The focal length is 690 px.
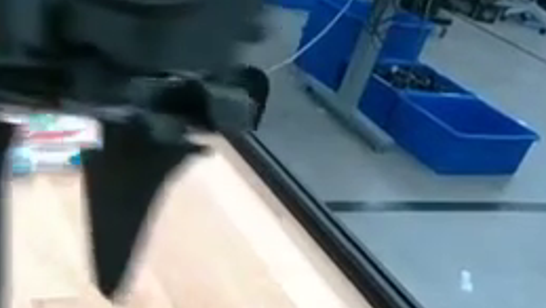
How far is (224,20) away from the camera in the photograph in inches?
8.94

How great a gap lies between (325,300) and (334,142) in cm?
259.1

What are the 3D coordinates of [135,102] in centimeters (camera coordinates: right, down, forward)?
(-5.3, -2.0, 26.3)

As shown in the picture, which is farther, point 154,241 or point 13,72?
point 154,241

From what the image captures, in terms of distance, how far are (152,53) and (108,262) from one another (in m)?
0.106

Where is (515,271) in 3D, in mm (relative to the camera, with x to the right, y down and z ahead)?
(830, 417, 2517)

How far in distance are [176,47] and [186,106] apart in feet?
0.227

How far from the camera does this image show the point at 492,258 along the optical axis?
254.6 centimetres

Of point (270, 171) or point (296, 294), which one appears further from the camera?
point (270, 171)

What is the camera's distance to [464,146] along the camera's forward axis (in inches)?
121.57

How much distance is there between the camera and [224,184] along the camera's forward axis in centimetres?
62.0

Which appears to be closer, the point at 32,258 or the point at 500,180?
the point at 32,258

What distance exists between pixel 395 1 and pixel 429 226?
1059 millimetres

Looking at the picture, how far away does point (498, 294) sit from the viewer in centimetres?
233.3

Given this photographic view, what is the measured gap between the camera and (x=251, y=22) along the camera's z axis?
0.236m

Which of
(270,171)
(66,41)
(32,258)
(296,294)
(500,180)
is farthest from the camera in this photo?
(500,180)

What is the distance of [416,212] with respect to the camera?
2698 mm

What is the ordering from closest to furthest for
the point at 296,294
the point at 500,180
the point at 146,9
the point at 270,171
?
the point at 146,9, the point at 296,294, the point at 270,171, the point at 500,180

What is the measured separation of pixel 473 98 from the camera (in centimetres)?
339.4

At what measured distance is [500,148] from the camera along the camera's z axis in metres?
3.193

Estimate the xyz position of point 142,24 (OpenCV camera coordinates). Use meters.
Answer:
(-0.042, -0.041, 0.218)

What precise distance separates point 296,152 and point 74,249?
2.421 metres
